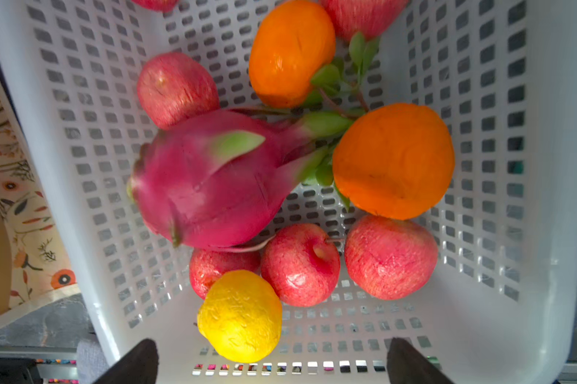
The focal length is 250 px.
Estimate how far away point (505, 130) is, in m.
0.12
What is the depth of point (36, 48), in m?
0.14
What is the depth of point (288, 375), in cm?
16.2
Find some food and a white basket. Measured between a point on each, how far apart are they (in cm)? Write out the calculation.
Food: at (212, 179), depth ~ 14.0 cm
White basket: at (488, 153), depth ~ 13.0 cm
Offset in the image plane ~ 14.8 cm
Depth offset = 14.0 - 13.0 = 1.0 cm
Distance = sqrt(offset in the image plane**2 + depth offset**2) = sqrt(14.8**2 + 1.0**2) = 14.8 cm
